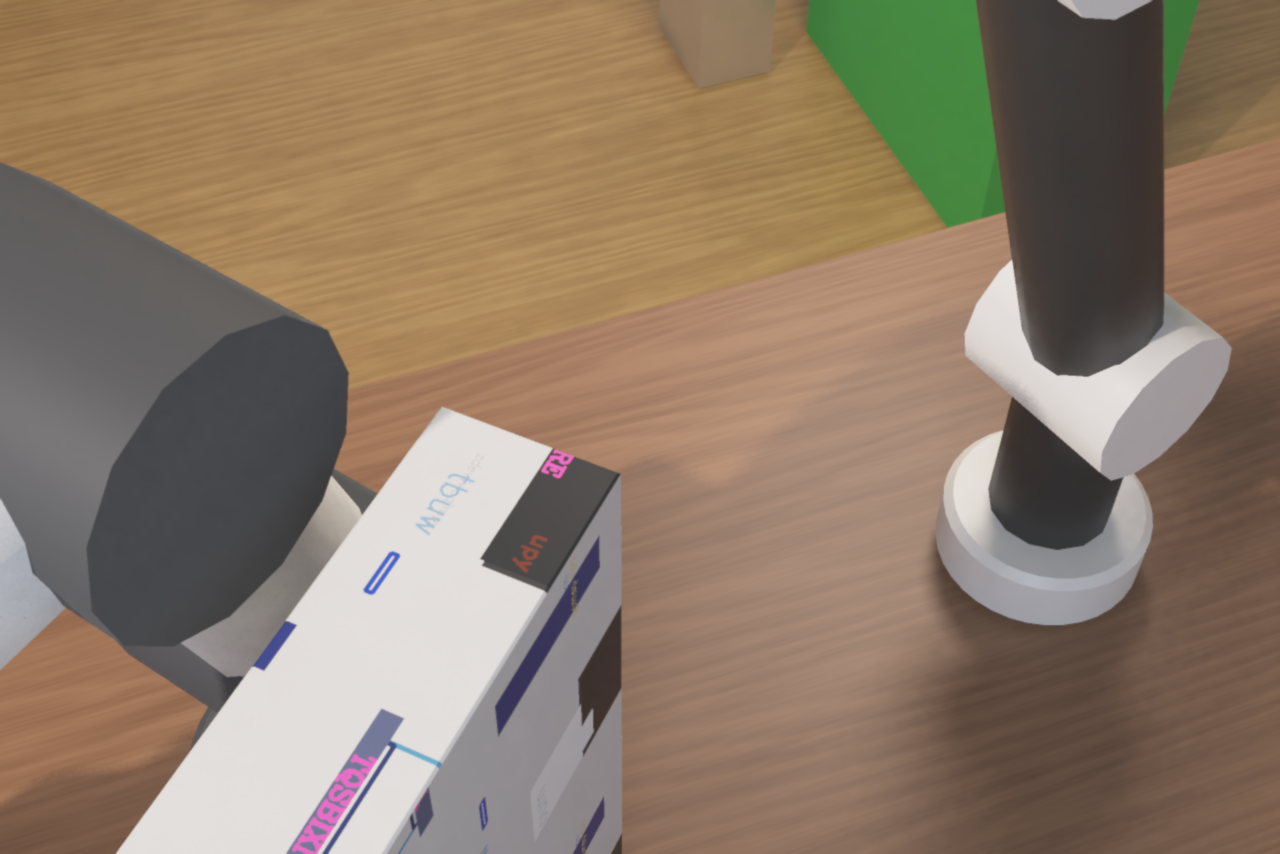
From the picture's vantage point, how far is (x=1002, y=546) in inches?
30.57

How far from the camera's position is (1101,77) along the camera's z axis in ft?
1.714

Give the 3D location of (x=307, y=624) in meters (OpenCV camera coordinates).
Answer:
(-0.083, 0.049, 0.430)

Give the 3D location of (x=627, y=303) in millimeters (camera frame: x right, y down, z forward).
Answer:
(-13, -131, 1815)

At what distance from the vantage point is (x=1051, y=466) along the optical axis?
735 millimetres

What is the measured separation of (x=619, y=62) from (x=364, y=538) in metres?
1.699

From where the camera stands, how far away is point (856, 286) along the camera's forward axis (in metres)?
0.933

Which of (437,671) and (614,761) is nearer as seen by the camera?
(437,671)

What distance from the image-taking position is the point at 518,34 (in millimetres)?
2113

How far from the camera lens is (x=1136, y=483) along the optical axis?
31.52 inches

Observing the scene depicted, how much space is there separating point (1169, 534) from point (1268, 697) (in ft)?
0.309

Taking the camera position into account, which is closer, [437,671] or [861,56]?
[437,671]

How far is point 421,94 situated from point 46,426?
5.494ft

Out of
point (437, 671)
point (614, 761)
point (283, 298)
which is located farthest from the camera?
point (283, 298)

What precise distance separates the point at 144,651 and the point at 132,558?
0.195 m

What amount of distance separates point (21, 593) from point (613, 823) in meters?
0.245

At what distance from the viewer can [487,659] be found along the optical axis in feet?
1.389

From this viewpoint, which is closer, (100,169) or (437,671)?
(437,671)

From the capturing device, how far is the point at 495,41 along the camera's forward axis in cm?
210.4

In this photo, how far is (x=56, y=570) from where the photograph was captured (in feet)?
1.393

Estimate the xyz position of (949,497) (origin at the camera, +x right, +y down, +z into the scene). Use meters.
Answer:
(0.144, 0.033, 0.796)

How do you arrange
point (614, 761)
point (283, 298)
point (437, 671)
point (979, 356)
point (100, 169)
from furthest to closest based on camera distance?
point (100, 169) → point (283, 298) → point (979, 356) → point (614, 761) → point (437, 671)

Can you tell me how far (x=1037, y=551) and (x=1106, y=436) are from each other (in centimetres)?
11.0
